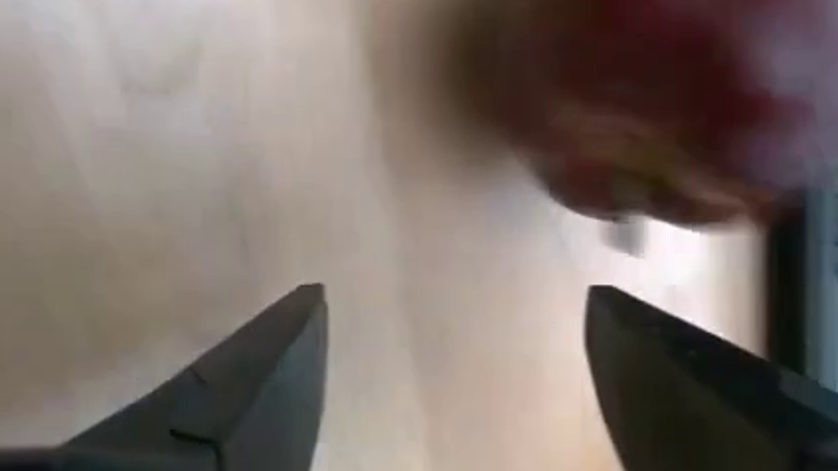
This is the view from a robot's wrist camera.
- how far ahead of the gripper tips is the dark red apple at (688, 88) along its axis
(Unit: metres)
= 0.014
- Would you say the end effector should go up or down, in its camera view, to point directly at the dark red apple?
= up
- lateral offset of the dark red apple from the gripper fingers in metres? Positive means right.
= 0.039
